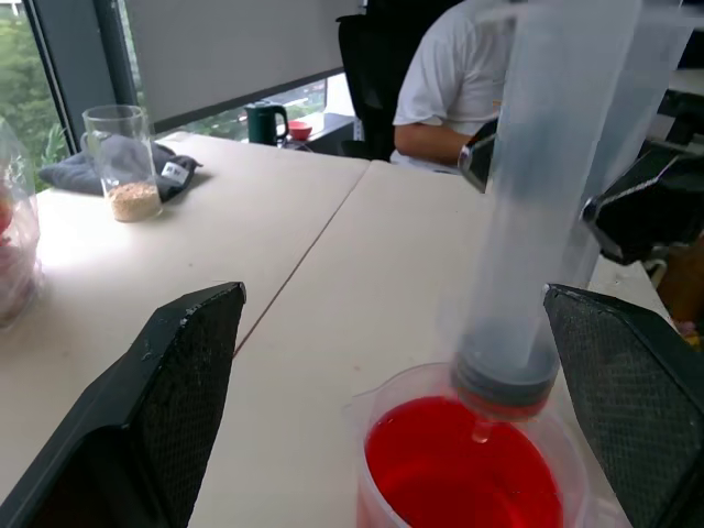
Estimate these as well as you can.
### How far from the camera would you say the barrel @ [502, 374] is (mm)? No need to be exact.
Approx. 172 millimetres

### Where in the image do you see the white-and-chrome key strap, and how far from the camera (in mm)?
No white-and-chrome key strap in this image

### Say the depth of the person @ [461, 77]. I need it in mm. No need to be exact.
Approx. 956 millimetres

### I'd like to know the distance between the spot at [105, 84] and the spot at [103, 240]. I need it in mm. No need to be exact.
Approx. 567 millimetres

